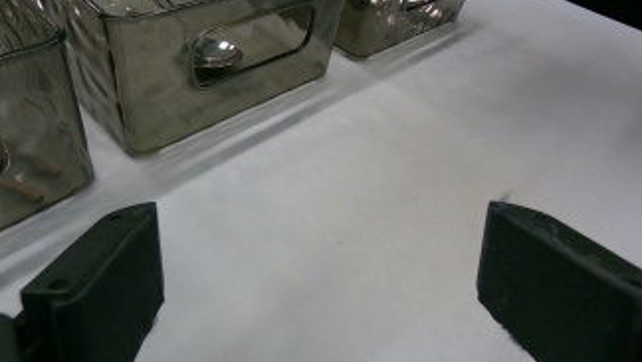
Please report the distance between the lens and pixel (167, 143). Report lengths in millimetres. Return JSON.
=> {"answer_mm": 220}
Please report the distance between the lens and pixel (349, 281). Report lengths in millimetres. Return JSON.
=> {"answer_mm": 192}
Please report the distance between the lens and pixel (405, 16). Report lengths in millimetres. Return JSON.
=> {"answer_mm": 329}
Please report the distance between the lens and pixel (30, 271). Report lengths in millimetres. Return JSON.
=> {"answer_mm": 162}
